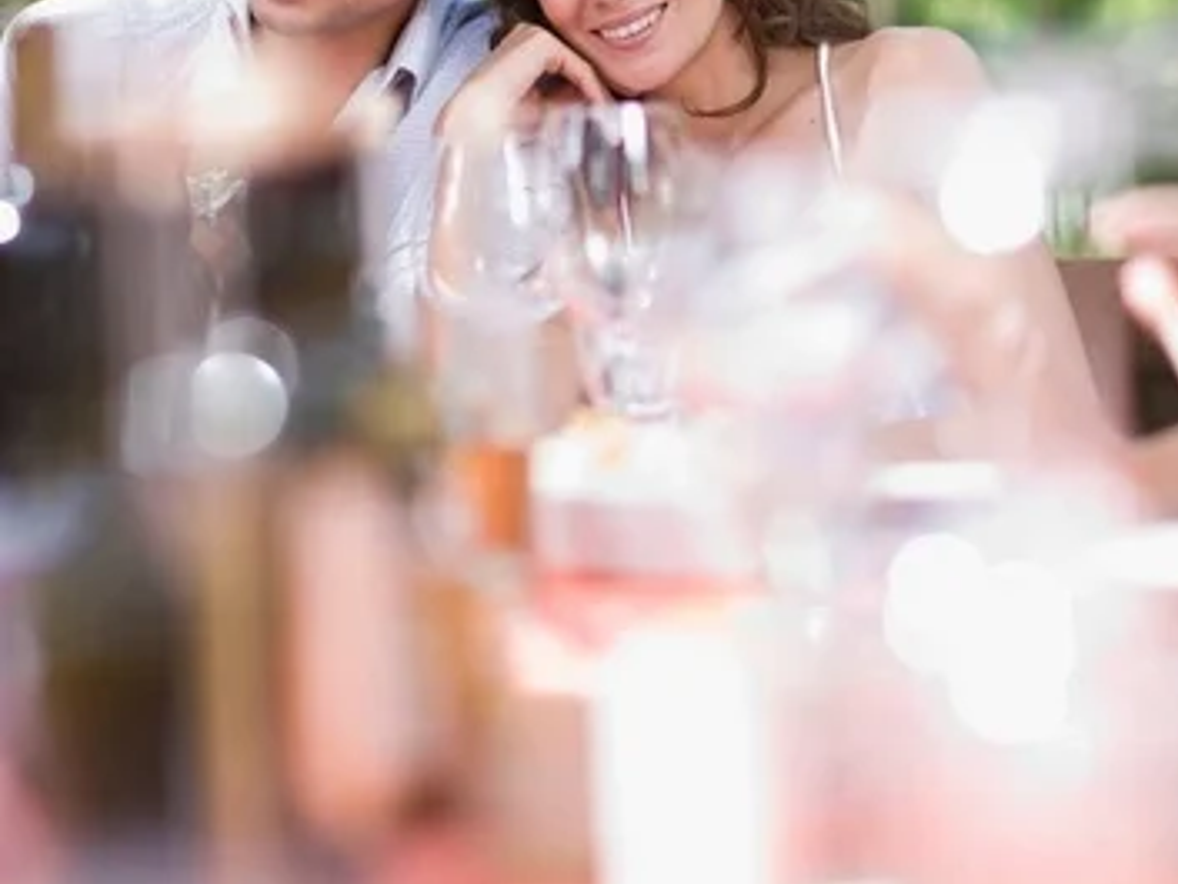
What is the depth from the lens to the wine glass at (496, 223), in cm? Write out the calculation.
Edges: (534, 128), (533, 320)
Real span across the view ≈ 11.1 cm
Span in pixels = √((534 - 533)² + (320 - 128)²) = 192 px
Focal length ≈ 7690 px
Depth = focal length · real span / span in pixels = 7690 · 11.1 / 192 = 444.6 cm
